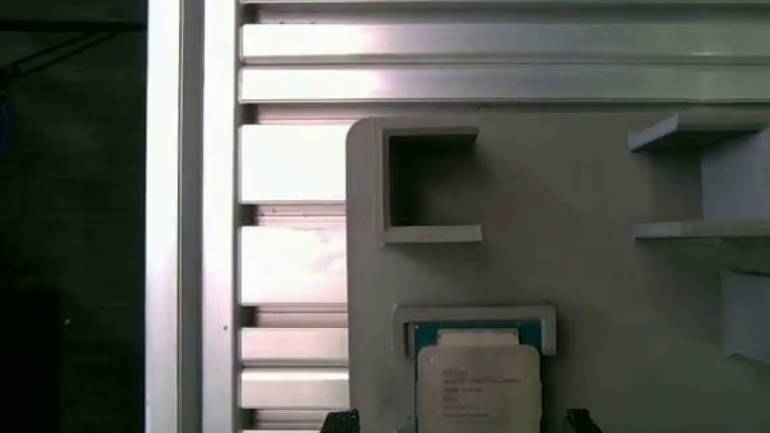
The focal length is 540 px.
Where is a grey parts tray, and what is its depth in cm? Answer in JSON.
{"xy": [555, 187], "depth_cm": 20.2}
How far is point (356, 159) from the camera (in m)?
0.204
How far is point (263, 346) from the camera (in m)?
0.209
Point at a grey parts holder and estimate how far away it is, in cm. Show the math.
Pixel: (734, 151)
Endpoints: (704, 110), (709, 235)
Size in pixels = √((709 − 704)² + (235 − 110)²) = 125 px
Physical size ≈ 3.9 cm
Depth = focal length × physical size ÷ size in pixels = 540 × 3.9 ÷ 125 = 16.8 cm
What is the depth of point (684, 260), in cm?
20.1
